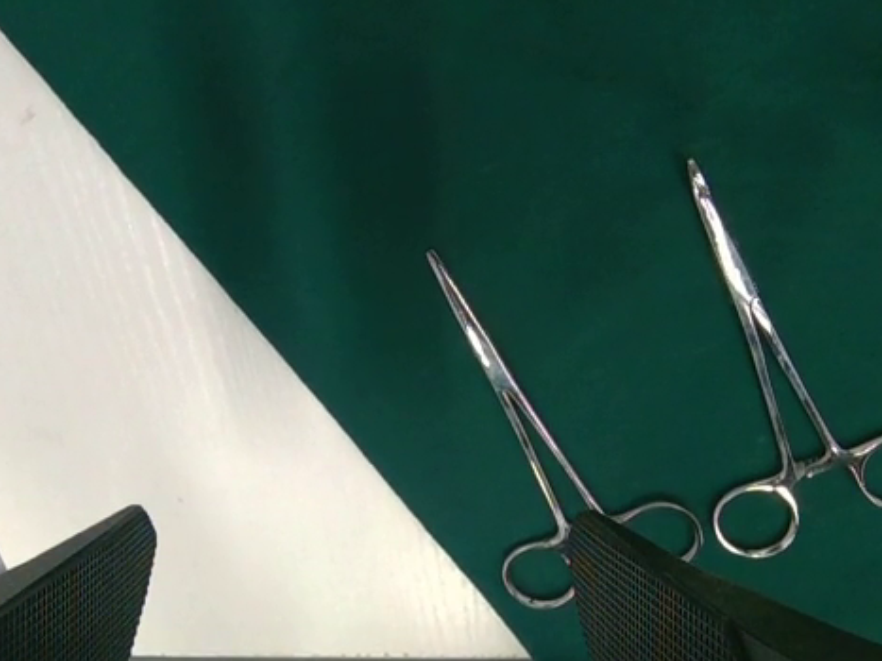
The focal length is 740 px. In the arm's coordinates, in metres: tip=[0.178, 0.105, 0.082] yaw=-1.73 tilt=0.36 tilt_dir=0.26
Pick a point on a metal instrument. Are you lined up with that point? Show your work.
Metal instrument: pixel (518, 410)
Going straight down, the gripper lands at: (401, 368)
Error right in the picture ~ 0.035 m
Error up in the picture ~ -0.011 m
Picture right, in the arm's axes = (cos(yaw), sin(yaw)) = (cos(-1.73), sin(-1.73)) = (-0.159, -0.987)
Picture up, in the arm's axes = (-sin(yaw), cos(yaw)) = (0.987, -0.159)
Move = error right * picture right + error up * picture up = 0.035 * (-0.159, -0.987) + (-0.011) * (0.987, -0.159) = (-0.016, -0.033) m
New position = tip + move = (0.178, 0.105) + (-0.016, -0.033) = (0.162, 0.072) m
Length of the move = sqrt((-0.016)**2 + (-0.033)**2) = 0.037 m
Lined up (within 0.02 m)? 0.037 >= 0.02, so no
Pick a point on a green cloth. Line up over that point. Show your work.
Green cloth: pixel (325, 121)
Going straight down, the gripper lands at: (401, 368)
Error right in the picture ~ -0.020 m
Error up in the picture ~ 0.066 m
Picture right, in the arm's axes = (cos(yaw), sin(yaw)) = (cos(-1.73), sin(-1.73)) = (-0.159, -0.987)
Picture up, in the arm's axes = (-sin(yaw), cos(yaw)) = (0.987, -0.159)
Move = error right * picture right + error up * picture up = -0.020 * (-0.159, -0.987) + 0.066 * (0.987, -0.159) = (0.068, 0.009) m
New position = tip + move = (0.178, 0.105) + (0.068, 0.009) = (0.246, 0.114) m
Length of the move = sqrt(0.068**2 + 0.009**2) = 0.069 m
Lined up before the move (within 0.02 m)? 0.069 >= 0.02, so no
